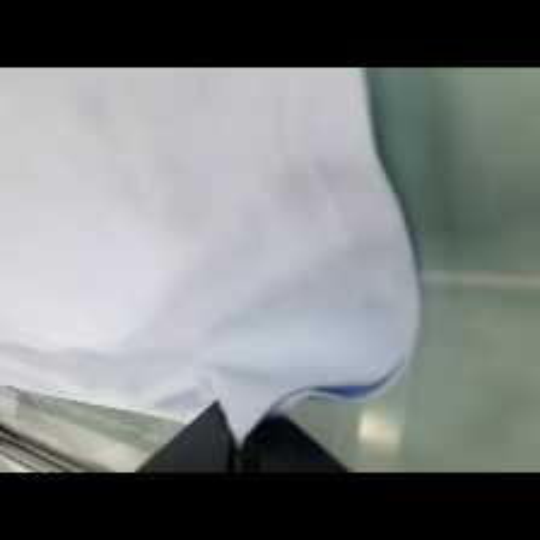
[INFO] front-most of point x=430, y=386, point x=517, y=312: Point x=517, y=312.
[INFO] est. distance point x=430, y=386 to point x=517, y=312: 4.4 centimetres.
[INFO] point x=454, y=312 observed depth: 15.5 centimetres.
